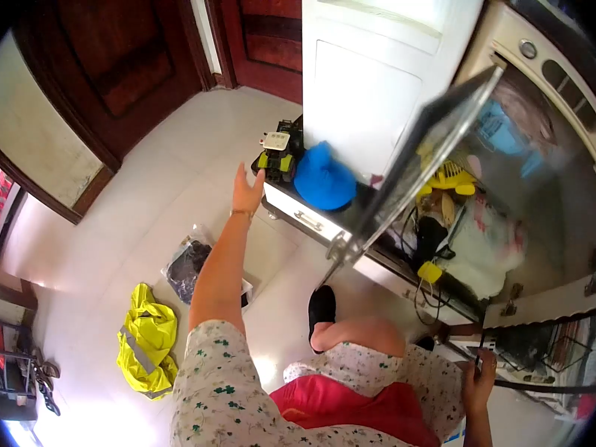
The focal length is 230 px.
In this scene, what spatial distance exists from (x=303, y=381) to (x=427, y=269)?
15.15 inches

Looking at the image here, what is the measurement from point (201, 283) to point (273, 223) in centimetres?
58.2

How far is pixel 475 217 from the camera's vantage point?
1.775ft

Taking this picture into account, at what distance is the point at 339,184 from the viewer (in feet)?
1.878

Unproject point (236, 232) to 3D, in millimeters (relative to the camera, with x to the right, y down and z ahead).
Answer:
(-112, 17, 412)

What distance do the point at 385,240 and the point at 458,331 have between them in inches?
17.97

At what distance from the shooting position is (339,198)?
0.577 meters

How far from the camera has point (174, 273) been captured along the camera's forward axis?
726mm

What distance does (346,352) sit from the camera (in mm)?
351

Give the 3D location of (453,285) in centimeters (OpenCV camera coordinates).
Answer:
(42.3, 16.5, 50.0)

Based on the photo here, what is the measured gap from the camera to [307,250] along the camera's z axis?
2.533ft

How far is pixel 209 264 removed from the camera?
1.141 ft

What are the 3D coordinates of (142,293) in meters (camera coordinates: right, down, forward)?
(-0.642, 0.286, 0.756)

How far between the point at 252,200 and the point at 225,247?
0.418 feet

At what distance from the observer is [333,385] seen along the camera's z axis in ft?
1.035

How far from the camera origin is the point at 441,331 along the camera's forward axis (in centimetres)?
66.0

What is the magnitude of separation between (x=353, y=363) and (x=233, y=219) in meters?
0.343
